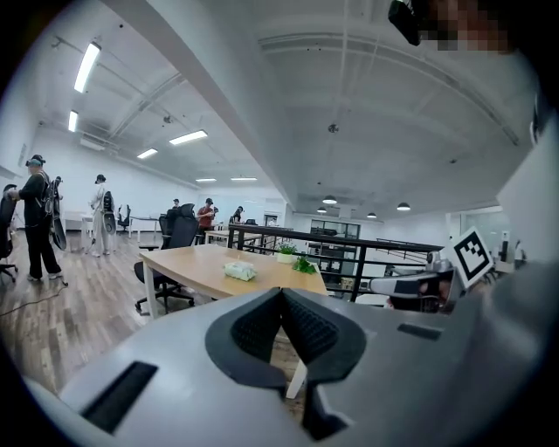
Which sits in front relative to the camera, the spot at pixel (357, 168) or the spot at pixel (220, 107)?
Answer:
the spot at pixel (220, 107)
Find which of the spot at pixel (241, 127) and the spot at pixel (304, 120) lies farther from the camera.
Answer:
the spot at pixel (304, 120)
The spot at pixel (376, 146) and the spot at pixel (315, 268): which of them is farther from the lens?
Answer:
the spot at pixel (376, 146)
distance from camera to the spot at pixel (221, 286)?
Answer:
about 0.54 m
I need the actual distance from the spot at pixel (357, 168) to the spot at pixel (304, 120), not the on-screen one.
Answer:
about 2.65 m
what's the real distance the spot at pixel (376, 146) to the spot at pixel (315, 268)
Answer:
about 3.90 m
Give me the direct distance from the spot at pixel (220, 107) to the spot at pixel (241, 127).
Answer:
about 0.37 m
